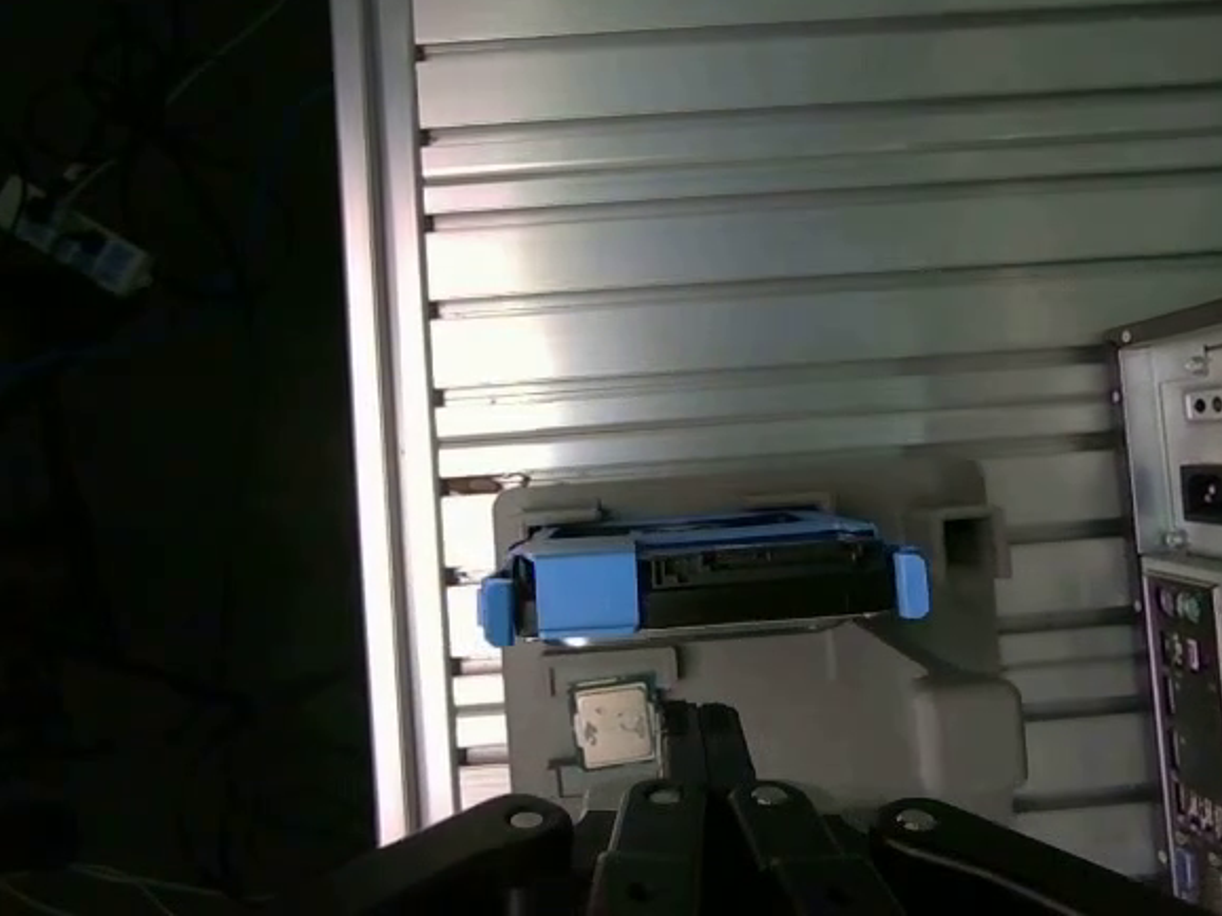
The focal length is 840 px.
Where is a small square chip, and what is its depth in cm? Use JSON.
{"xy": [611, 722], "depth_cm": 34.9}
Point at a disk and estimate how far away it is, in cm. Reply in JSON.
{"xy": [691, 583], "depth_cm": 21.8}
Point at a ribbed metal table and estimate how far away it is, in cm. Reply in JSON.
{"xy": [807, 220], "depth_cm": 38.2}
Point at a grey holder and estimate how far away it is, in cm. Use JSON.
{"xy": [807, 705], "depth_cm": 36.3}
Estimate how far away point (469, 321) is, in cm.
37.6
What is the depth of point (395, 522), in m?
0.374
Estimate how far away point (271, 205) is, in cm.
121.8
